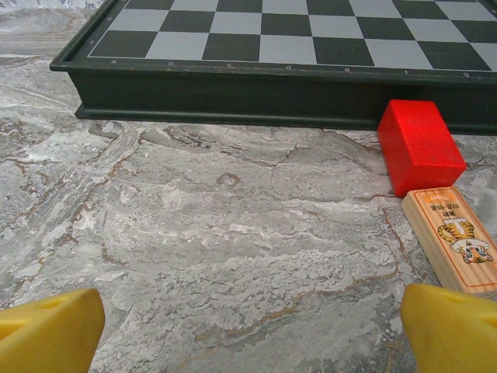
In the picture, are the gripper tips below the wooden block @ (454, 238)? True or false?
True.

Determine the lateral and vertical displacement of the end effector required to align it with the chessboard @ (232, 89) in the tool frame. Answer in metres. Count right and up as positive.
[-0.012, 0.043]

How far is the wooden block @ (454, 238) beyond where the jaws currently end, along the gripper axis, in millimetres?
59

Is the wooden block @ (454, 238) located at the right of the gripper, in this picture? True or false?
True.

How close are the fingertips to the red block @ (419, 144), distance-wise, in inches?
5.6

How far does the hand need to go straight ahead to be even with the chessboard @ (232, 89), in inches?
5.9

